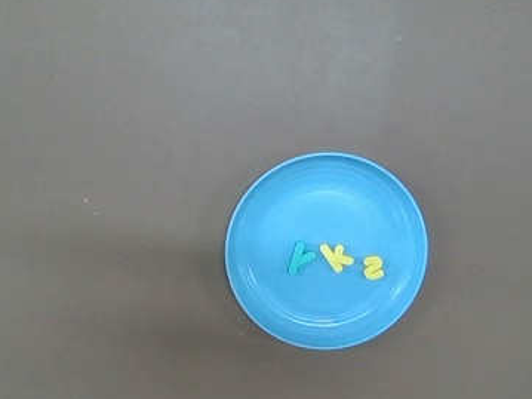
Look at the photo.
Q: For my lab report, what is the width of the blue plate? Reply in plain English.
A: I'd say 197 millimetres.
